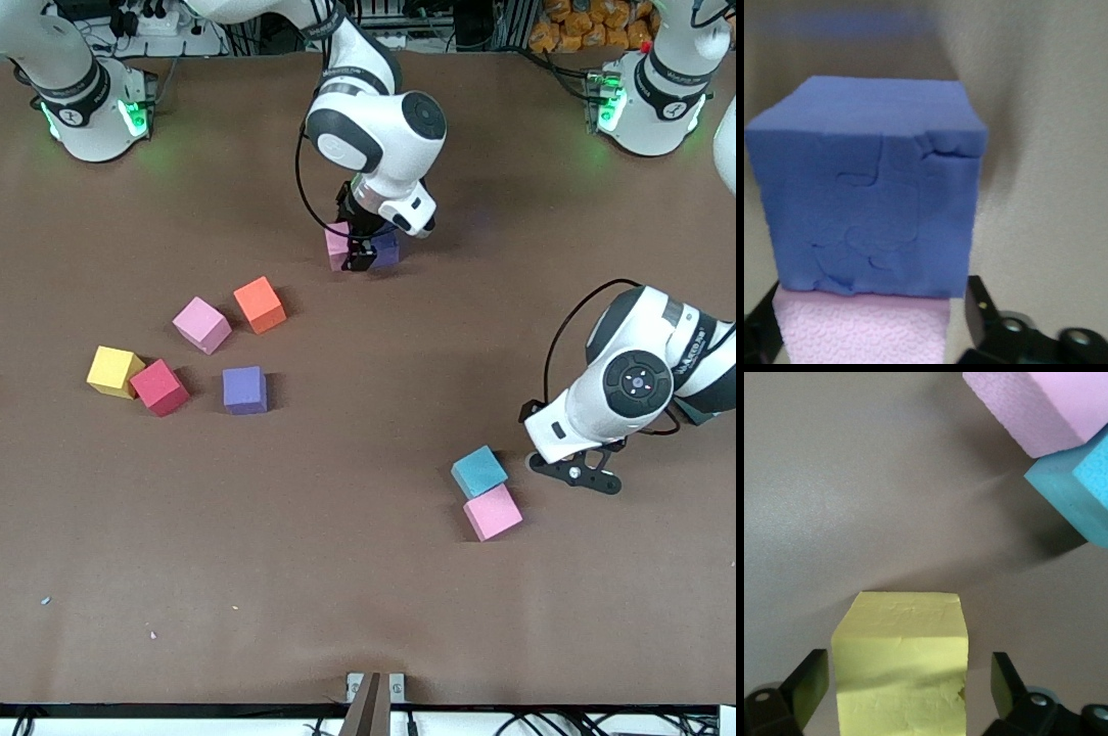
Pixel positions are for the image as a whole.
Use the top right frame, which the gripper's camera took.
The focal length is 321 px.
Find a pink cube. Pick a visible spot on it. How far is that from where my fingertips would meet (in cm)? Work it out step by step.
Where the fingertips would meet: pixel (880, 283), depth ≈ 16.4 cm
Pink cube: pixel (864, 330), depth ≈ 11.1 cm
Ahead = object depth - fingertip depth = 11.1 - 16.4 = -5.3 cm
Right of the fingertips ≈ -0.2 cm
Down from the fingertips ≈ -0.3 cm
Distance = √(ahead² + right² + down²) = √((-5.3)² + (-0.2)² + (-0.3)²) = 5.3 cm
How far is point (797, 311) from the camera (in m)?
0.11
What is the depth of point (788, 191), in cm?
9.2
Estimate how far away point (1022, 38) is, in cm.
12.3
